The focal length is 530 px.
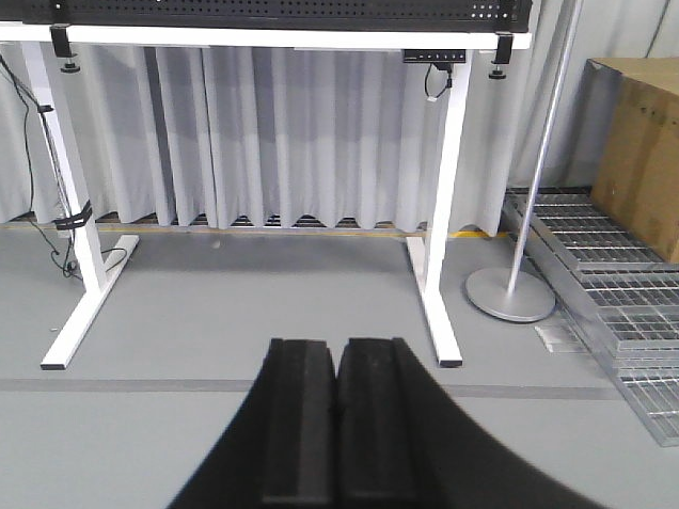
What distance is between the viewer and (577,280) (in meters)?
1.59

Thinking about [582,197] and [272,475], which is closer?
[272,475]

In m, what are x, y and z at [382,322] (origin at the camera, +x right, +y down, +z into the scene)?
(0.132, 0.208, 1.615)

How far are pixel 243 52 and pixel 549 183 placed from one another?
1353 mm

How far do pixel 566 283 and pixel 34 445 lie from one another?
4.898ft

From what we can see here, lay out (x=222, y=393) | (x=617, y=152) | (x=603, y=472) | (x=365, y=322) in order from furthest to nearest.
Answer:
(x=617, y=152) → (x=365, y=322) → (x=222, y=393) → (x=603, y=472)

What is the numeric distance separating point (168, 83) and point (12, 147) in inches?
26.09

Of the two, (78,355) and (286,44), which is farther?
(78,355)

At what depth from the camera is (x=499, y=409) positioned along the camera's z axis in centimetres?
134.5

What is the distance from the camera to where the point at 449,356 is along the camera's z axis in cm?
145.8

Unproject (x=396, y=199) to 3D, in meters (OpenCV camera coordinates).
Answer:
(0.222, -0.216, 2.042)

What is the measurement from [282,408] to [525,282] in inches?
70.66

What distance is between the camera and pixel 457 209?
2053 millimetres

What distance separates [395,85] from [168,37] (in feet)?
3.15

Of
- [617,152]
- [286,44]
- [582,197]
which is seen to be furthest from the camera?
[582,197]

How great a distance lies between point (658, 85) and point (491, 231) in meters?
0.73

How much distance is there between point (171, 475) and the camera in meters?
1.15

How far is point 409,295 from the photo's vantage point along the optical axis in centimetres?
174.5

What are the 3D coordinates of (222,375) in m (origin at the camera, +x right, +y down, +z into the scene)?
(-0.308, 0.319, 1.409)

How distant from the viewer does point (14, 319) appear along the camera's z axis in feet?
5.17

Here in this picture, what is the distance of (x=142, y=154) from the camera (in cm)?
193.5

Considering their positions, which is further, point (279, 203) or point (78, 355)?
point (279, 203)

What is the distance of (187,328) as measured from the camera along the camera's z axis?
1.57 metres
